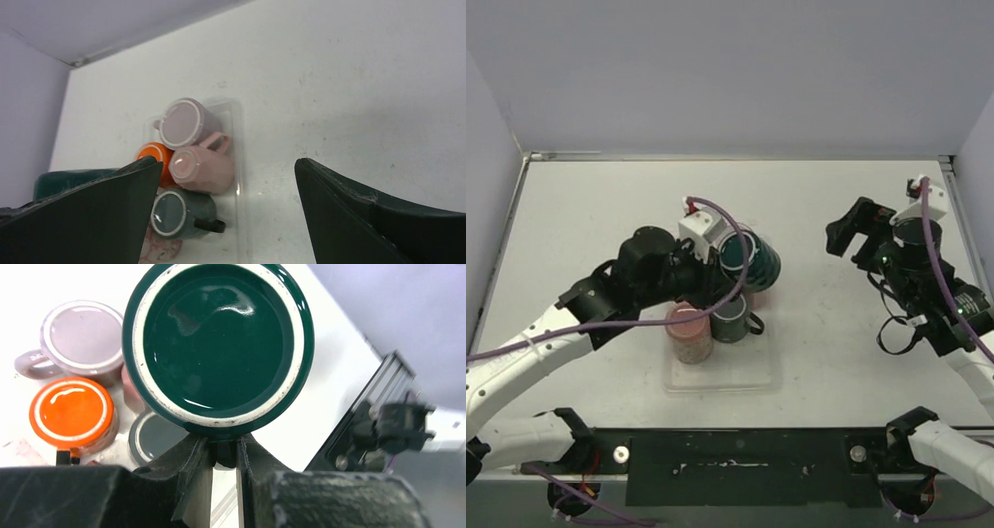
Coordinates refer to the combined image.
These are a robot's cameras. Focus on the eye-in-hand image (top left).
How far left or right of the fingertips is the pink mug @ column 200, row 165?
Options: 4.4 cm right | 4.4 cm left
4.4 cm left
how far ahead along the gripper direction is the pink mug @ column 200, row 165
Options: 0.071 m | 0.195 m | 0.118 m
0.118 m
